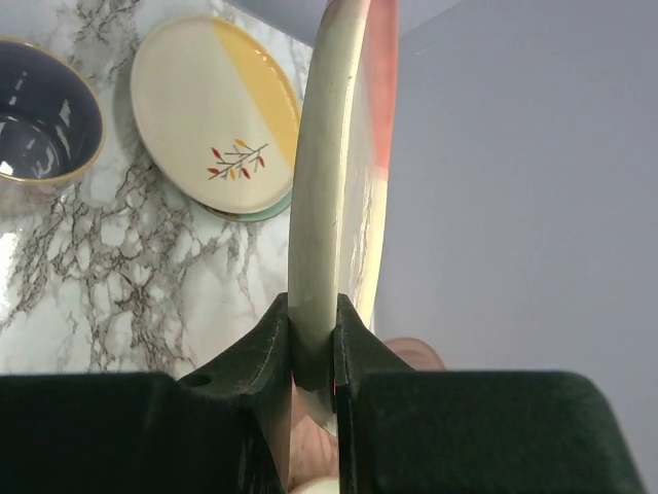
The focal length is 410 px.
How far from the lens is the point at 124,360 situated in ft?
1.198

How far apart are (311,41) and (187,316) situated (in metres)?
0.442

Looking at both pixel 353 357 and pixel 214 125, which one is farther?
pixel 214 125

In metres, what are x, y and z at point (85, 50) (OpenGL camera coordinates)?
(-0.228, 0.183, -0.369)

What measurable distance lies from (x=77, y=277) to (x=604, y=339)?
0.507 metres

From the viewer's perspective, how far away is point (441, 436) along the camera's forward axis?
0.031 meters

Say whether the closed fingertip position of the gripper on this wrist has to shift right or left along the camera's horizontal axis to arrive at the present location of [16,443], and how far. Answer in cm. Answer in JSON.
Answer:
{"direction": "left", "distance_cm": 1.8}

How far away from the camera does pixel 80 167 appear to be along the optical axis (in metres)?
0.255

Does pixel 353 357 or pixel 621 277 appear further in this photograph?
pixel 621 277

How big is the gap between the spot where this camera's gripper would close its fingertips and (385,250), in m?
0.485

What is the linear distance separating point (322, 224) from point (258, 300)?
38.7 cm

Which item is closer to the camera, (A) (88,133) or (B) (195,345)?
(A) (88,133)

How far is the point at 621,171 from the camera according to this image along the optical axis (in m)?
0.408

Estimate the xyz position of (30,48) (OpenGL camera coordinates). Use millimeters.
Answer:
(-180, 120, -239)

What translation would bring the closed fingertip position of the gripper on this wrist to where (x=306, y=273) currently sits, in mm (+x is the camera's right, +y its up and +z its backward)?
(0, 13, 45)

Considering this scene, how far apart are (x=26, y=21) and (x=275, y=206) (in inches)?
11.21

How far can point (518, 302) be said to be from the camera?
1.555 feet

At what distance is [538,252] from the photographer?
46.1 cm

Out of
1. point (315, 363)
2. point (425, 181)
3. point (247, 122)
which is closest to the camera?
point (315, 363)

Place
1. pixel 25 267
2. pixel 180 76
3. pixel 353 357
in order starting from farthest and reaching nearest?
1. pixel 180 76
2. pixel 25 267
3. pixel 353 357

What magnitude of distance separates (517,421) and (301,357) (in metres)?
0.083

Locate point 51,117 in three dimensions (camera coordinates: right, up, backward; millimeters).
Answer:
(-207, 97, -295)

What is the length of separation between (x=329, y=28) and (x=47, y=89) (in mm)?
245

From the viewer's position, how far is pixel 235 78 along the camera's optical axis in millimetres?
444

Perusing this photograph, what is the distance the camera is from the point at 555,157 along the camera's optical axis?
0.455 meters

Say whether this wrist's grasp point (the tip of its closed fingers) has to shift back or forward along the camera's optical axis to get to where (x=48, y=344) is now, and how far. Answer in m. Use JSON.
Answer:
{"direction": "forward", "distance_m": 0.177}

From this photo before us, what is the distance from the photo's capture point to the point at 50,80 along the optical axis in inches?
10.08
